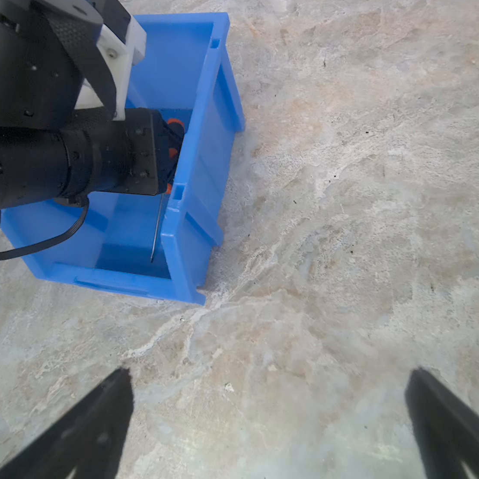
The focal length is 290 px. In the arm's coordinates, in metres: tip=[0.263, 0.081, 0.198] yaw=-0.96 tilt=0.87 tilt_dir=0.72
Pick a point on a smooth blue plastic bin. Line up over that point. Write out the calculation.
Smooth blue plastic bin: at (181, 80)
Where the gripper would land: (294, 360)
Error right in the picture ≈ -0.115 m
Error up in the picture ≈ 0.275 m
Picture right, in the arm's axes = (cos(yaw), sin(yaw)) = (cos(-0.96), sin(-0.96)) = (0.574, -0.819)
Picture up, in the arm's axes = (-sin(yaw), cos(yaw)) = (0.819, 0.574)
Move = error right × picture right + error up × picture up = -0.115 × (0.574, -0.819) + 0.275 × (0.819, 0.574) = (0.159, 0.252) m
New position = tip + move = (0.263, 0.081) + (0.159, 0.252) = (0.422, 0.333) m
Length of the move = √(0.159² + 0.252²) = 0.298 m
Lined up already (within 0.02 m)? 0.298 ≥ 0.02, so no
